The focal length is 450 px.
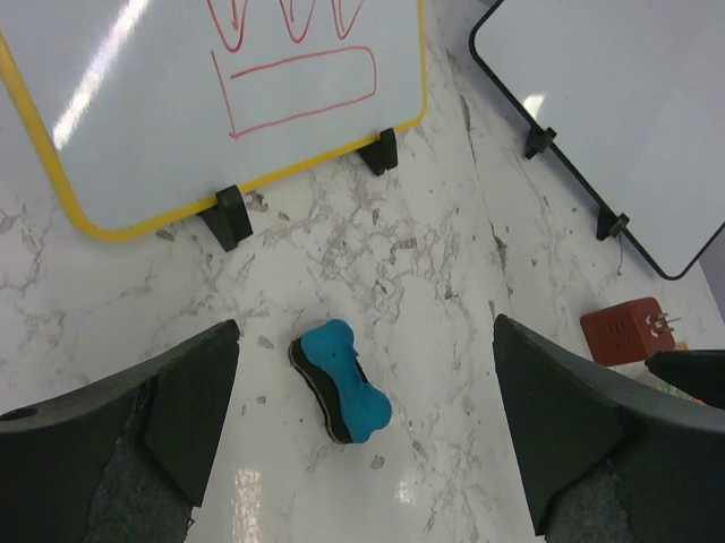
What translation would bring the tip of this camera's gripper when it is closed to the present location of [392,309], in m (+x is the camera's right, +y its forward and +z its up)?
(0.019, 0.183, -0.008)

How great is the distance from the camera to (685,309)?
629 millimetres

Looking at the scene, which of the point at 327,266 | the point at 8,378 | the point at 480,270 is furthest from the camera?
the point at 480,270

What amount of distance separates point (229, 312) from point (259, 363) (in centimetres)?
3.5

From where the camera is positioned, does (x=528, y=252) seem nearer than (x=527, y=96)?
Yes

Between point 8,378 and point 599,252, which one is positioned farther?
point 599,252

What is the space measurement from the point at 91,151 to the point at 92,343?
3.67 inches

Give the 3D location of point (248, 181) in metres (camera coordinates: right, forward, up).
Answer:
(-0.073, 0.268, 0.056)

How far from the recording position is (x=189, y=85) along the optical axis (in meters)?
0.228

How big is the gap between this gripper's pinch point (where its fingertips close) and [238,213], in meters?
0.134

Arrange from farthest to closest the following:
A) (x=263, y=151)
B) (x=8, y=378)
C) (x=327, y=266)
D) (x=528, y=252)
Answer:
(x=528, y=252) → (x=327, y=266) → (x=263, y=151) → (x=8, y=378)

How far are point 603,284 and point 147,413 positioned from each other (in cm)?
54.0

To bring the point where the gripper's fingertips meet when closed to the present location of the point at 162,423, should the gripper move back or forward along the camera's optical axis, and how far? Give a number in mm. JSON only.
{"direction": "back", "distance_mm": 55}

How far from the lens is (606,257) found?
55.1 centimetres

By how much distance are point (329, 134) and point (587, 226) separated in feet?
1.272

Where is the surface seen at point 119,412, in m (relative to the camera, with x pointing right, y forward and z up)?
(-0.045, 0.079, -0.025)

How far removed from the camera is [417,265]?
1.192 feet

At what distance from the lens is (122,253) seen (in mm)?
241

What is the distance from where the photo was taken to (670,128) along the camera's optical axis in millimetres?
544

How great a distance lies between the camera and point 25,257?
216mm

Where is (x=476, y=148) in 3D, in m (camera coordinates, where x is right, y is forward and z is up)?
(0.115, 0.473, 0.133)

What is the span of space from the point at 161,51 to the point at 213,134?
0.046m

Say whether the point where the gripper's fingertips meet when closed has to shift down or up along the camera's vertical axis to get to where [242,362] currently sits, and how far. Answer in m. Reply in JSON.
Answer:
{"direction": "down", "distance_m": 0.033}

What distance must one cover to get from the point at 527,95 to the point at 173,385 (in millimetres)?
510

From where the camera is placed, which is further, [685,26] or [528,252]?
[685,26]

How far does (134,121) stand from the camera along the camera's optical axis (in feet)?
0.692

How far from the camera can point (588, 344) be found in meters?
0.458
